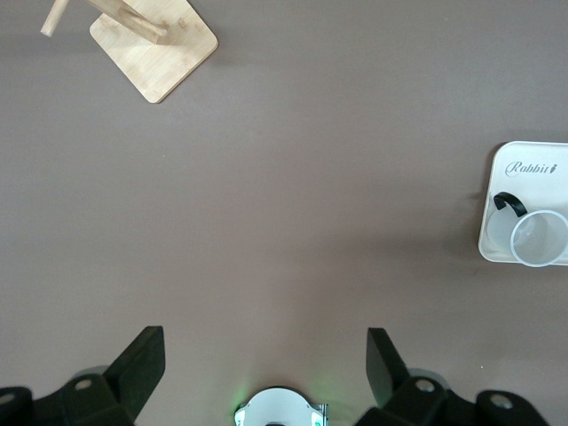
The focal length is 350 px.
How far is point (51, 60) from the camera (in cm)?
59.8
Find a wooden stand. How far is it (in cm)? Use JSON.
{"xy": [158, 52], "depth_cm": 58.0}
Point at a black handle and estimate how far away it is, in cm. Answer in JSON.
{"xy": [503, 199], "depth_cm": 57.1}
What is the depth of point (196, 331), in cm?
70.5
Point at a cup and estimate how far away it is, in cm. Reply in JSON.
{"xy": [535, 237], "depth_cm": 60.6}
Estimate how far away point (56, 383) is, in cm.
74.6
